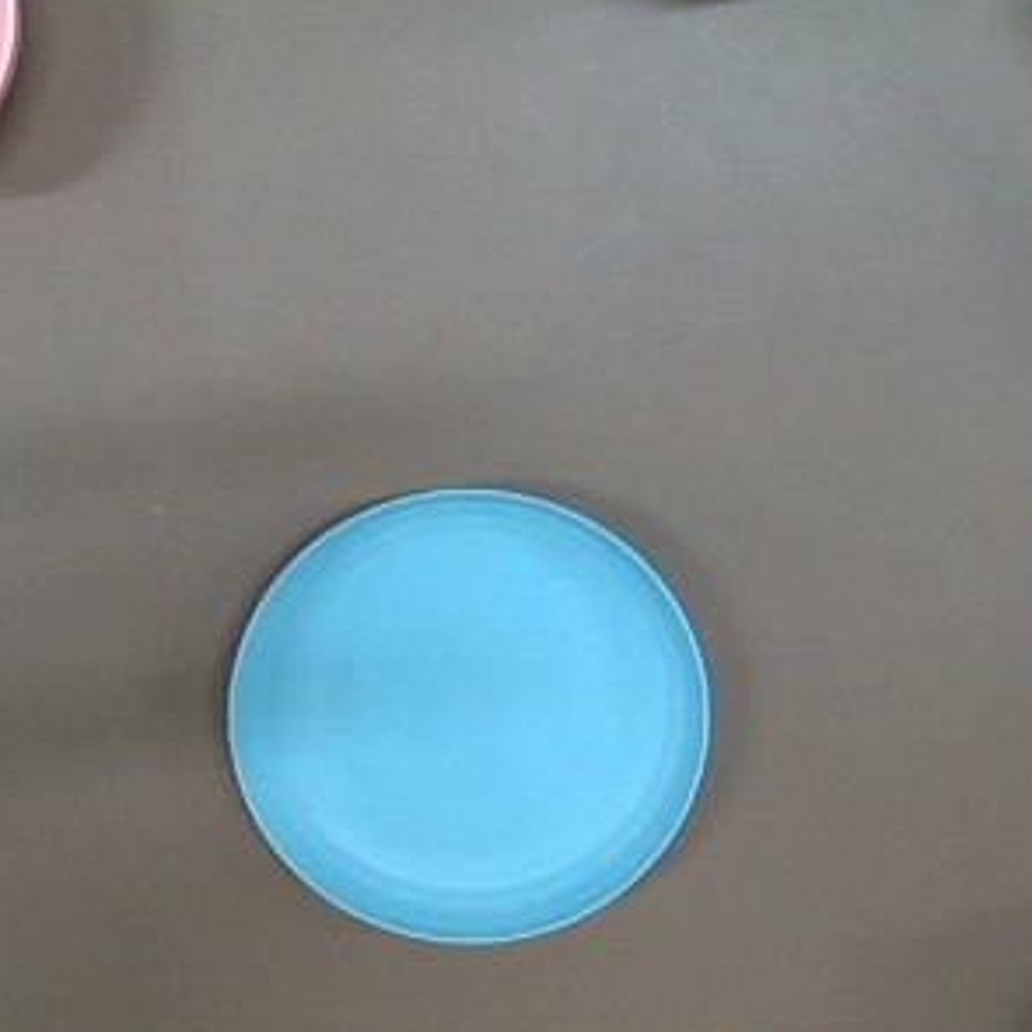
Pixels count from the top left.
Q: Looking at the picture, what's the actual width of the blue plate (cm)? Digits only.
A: 20.2
